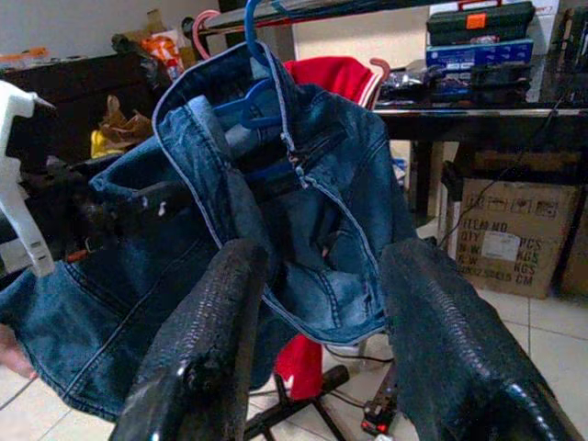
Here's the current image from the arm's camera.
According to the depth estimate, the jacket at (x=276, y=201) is 36.7 centimetres from the camera.
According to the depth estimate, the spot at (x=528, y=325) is 96.8 centimetres from the camera.
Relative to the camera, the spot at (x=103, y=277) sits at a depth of 30.3 centimetres.
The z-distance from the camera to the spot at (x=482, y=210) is 100.7 centimetres.
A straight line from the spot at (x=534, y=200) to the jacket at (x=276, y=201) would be 86.0 centimetres long.
